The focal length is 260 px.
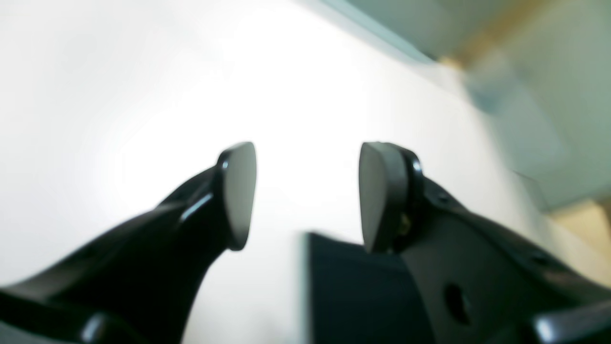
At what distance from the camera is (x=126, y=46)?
24.1 centimetres

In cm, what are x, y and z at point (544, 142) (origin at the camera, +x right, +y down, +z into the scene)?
(54.8, -7.5, 60.0)

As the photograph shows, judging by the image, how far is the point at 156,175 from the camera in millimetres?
200

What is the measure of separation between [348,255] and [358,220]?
4.1 centimetres

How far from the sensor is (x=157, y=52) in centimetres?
25.4

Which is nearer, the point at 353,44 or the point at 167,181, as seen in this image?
the point at 167,181

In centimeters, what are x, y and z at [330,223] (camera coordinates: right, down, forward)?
(1.9, 4.8, 25.6)

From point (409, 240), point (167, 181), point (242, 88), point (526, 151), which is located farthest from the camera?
point (526, 151)

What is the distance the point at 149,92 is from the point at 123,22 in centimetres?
9.0

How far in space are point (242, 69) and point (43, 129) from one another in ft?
0.603

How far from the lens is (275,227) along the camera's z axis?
22.6 centimetres

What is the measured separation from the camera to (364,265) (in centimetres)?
25.0

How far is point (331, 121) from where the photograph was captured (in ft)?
1.073

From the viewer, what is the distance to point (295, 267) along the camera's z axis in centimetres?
21.8

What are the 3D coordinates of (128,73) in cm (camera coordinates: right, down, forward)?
(-16.2, -9.0, 22.9)

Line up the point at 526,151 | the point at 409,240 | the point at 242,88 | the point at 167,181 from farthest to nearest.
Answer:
1. the point at 526,151
2. the point at 242,88
3. the point at 167,181
4. the point at 409,240

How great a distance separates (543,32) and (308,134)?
71.9 cm

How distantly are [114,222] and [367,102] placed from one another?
33.3cm

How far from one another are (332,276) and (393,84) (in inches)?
14.04

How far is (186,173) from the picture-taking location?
21.1 centimetres

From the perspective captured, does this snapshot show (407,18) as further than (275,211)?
Yes

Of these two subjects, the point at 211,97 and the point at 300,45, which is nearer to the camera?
the point at 211,97

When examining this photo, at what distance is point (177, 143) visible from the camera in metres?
0.219
